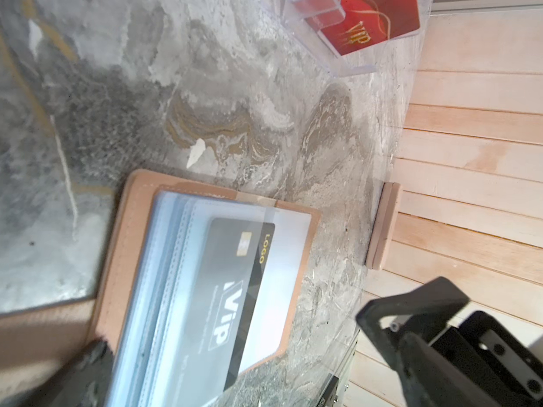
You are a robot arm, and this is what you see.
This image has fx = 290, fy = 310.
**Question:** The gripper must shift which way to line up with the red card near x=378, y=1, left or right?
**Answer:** Right

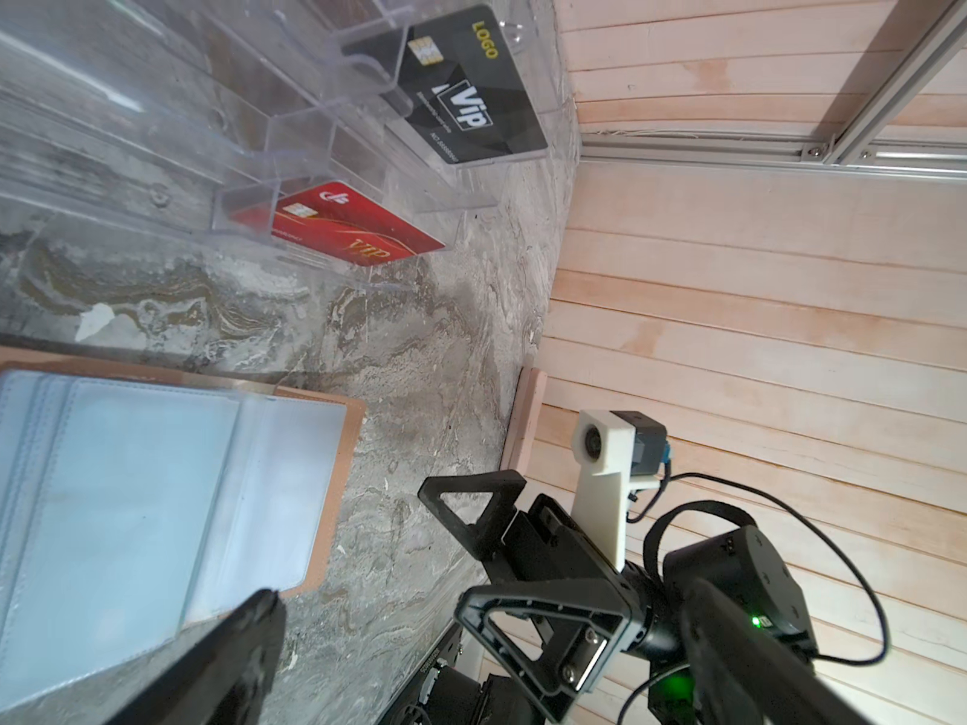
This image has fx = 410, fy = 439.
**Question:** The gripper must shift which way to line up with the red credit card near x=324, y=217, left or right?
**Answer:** Left

